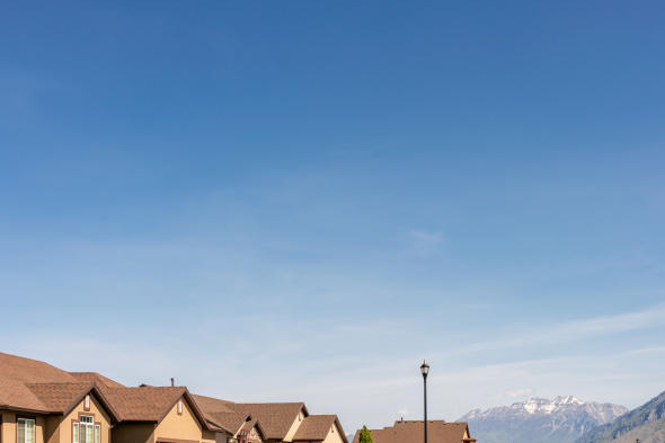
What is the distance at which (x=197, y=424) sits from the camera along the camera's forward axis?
169ft

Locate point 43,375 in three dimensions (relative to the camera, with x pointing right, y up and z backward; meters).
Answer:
(-14.57, -7.83, -46.66)

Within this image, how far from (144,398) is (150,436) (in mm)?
2655

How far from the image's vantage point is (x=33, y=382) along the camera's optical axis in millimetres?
43595

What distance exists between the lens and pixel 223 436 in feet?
200

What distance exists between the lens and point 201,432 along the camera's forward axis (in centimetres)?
5199

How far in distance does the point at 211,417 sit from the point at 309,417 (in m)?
14.4

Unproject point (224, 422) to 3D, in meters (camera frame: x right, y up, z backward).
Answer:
(-7.45, -13.92, -62.95)

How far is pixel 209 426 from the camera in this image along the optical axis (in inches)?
2082

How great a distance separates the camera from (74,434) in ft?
137

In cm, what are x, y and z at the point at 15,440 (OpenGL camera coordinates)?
(-1302, -902, -3791)

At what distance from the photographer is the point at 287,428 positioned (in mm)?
70126

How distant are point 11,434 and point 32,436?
189 cm

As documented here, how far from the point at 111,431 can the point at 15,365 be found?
5.67 m

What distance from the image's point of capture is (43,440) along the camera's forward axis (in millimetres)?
40421

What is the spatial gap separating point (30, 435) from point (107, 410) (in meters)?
5.77

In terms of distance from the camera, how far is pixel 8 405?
121 feet
